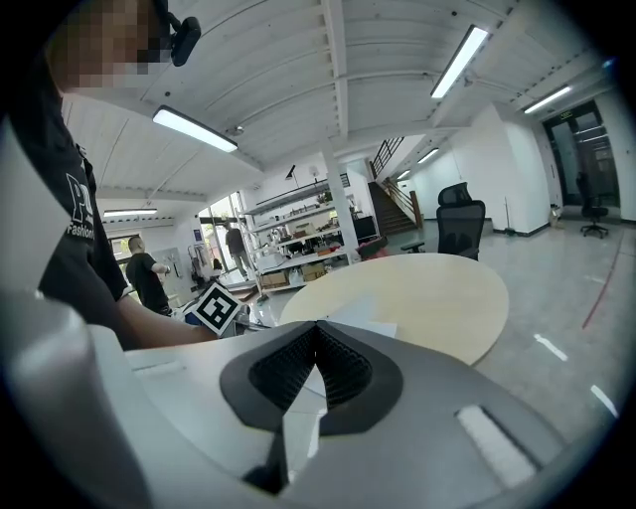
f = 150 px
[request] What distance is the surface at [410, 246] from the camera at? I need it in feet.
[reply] 4.2 ft
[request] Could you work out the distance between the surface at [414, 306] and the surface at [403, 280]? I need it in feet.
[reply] 0.7 ft
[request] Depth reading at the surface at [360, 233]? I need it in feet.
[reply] 14.7 ft
